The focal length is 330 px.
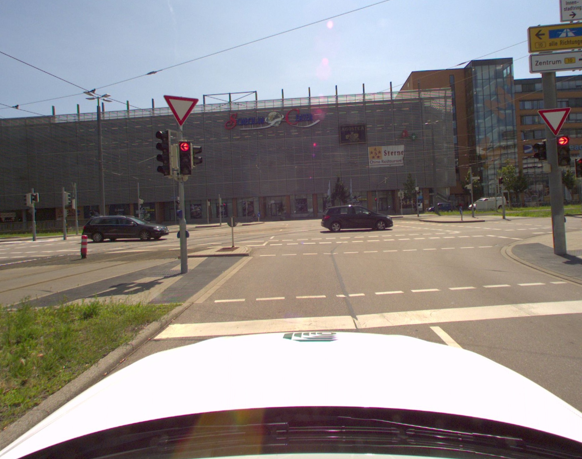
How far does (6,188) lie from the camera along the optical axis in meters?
70.9

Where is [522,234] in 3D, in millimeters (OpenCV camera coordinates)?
(10452, 208, 14258)

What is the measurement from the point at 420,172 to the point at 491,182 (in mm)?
14861

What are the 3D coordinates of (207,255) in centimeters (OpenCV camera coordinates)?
(-270, 81, 1082)

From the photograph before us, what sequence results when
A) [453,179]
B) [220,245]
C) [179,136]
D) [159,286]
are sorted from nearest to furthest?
1. [159,286]
2. [179,136]
3. [220,245]
4. [453,179]

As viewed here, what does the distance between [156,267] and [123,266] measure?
124 centimetres

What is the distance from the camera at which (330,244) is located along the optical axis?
531 inches

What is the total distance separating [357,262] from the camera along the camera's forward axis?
29.8 ft

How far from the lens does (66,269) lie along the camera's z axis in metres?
9.90

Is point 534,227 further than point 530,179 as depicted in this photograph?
No

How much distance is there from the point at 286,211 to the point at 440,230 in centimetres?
4809

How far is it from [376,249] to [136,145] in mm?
66633

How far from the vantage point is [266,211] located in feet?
220

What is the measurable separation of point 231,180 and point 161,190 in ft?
47.3

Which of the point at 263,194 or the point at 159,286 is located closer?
the point at 159,286

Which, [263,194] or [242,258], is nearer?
[242,258]

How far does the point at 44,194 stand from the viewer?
68660mm

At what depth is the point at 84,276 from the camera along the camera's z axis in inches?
330

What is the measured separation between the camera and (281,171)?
6381 centimetres

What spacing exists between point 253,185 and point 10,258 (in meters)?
51.6

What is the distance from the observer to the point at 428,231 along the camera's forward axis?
17.1 m

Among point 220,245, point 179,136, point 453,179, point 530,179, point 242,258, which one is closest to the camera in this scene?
point 179,136

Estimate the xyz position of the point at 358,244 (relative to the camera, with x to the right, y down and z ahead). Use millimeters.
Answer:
(2688, 589, 12816)
